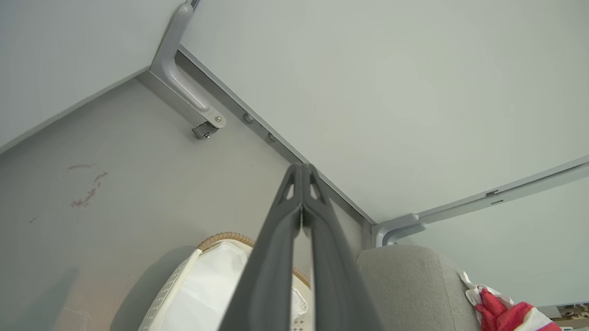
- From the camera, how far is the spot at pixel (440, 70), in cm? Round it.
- 50 centimeters.
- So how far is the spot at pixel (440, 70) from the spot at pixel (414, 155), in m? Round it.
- 0.25 meters.
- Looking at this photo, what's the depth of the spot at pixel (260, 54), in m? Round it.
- 0.56 meters.
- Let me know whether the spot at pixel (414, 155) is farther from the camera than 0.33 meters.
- Yes.
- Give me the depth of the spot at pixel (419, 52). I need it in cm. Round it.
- 48 centimeters.
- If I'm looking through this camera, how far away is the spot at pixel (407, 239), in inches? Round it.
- 37 inches.
